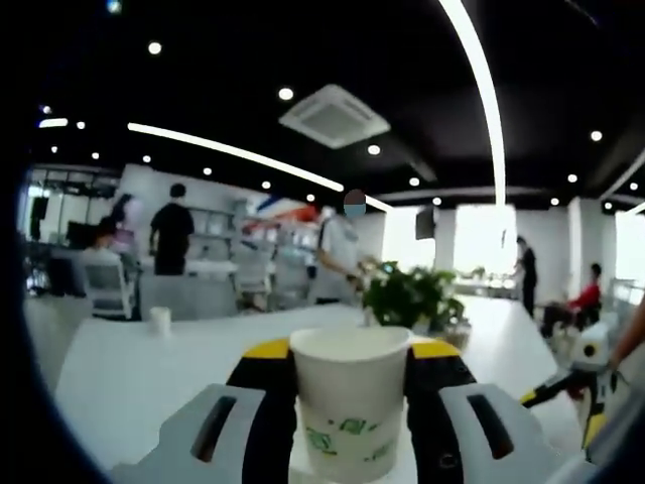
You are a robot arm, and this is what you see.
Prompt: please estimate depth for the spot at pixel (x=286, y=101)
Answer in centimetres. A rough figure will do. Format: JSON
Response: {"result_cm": 203}

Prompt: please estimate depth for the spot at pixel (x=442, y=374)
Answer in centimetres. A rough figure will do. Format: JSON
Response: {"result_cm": 7}

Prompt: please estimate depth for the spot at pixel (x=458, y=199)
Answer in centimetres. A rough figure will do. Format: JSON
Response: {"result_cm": 481}

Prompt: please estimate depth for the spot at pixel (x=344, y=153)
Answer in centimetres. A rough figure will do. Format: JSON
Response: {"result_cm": 360}

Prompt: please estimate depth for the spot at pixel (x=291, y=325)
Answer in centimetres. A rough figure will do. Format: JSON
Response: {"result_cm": 83}

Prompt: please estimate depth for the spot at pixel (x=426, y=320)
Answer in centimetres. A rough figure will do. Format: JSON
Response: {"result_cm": 68}

